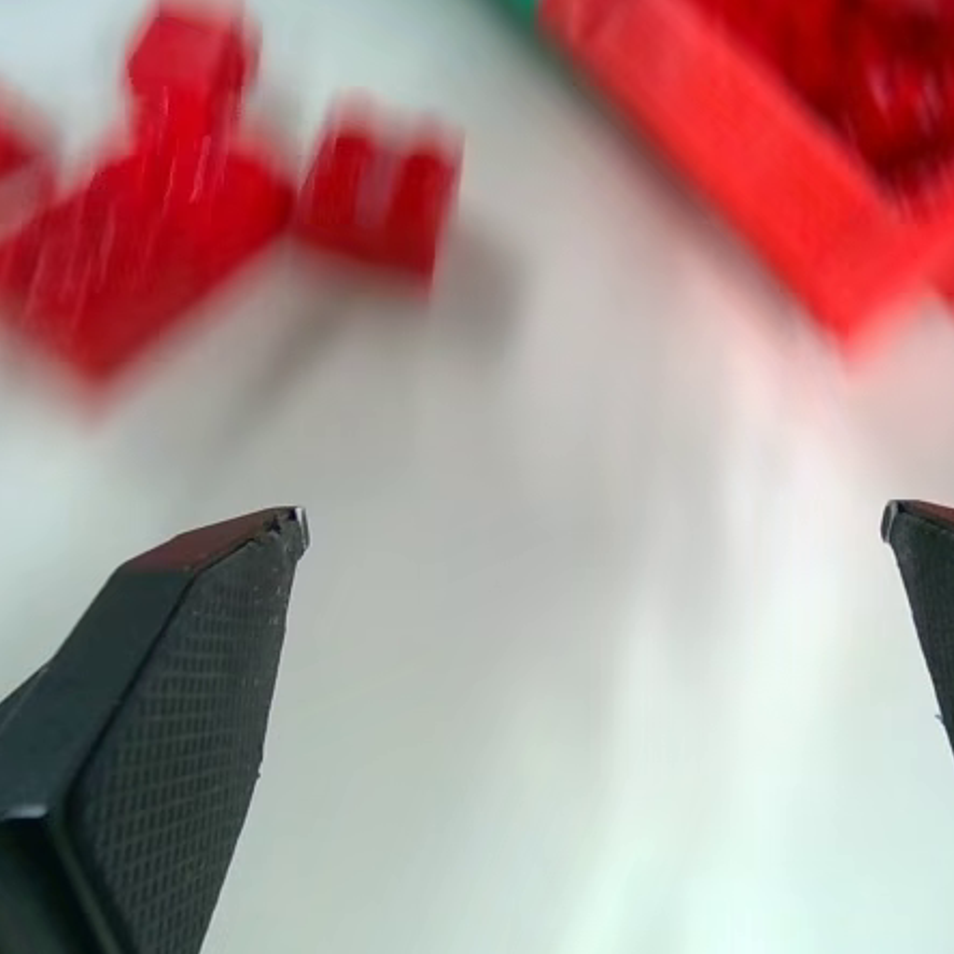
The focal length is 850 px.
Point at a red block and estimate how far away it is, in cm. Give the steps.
Pixel: (373, 197)
Opposite edges: (310, 176), (450, 211)
Apparent span = sqrt((450 - 310)^2 + (211 - 176)^2) = 144 px
Physical span ≈ 3.1 cm
Distance = focal length * physical span / apparent span = 850 * 3.1 / 144 = 18.3 cm
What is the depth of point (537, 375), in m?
0.205
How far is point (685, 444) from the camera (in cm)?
20.8
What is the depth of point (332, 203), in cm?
18.4
